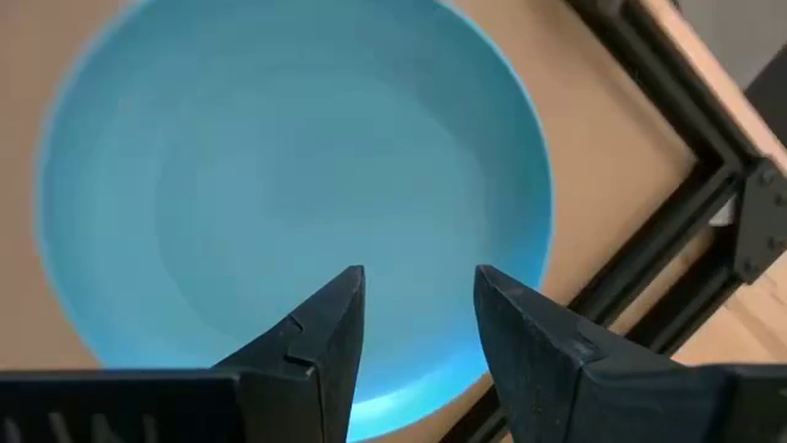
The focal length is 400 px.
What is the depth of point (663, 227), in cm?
26.4
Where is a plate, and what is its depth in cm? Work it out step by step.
Location: (282, 185)
Endpoints: (39, 221), (552, 221)
Span in pixels = 552 - 39 = 513 px
Real span: about 27.4 cm
Distance = focal length * real span / span in pixels = 400 * 27.4 / 513 = 21.4 cm
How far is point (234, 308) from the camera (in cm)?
24.3
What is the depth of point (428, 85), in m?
0.219
